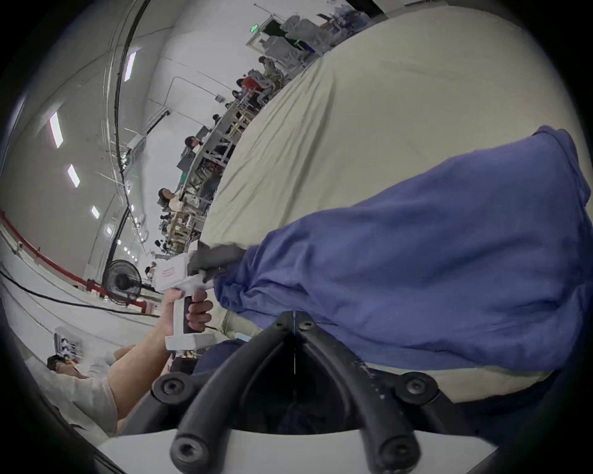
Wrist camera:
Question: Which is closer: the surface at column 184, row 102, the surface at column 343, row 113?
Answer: the surface at column 343, row 113

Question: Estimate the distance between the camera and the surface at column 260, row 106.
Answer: 3.95 m

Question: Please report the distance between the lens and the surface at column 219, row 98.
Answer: 5.35 m

